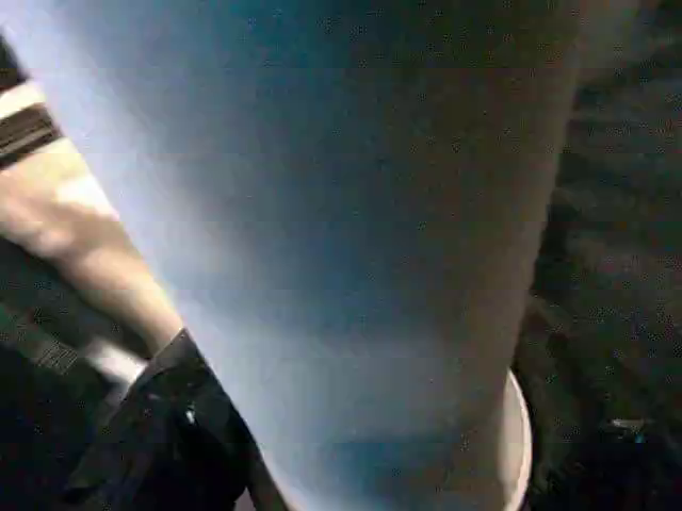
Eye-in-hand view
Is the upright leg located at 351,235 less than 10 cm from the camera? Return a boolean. True
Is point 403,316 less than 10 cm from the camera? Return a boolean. True
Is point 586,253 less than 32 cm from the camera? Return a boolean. True
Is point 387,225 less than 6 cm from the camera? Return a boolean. True
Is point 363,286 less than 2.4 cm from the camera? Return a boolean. False
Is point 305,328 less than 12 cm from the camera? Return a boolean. True
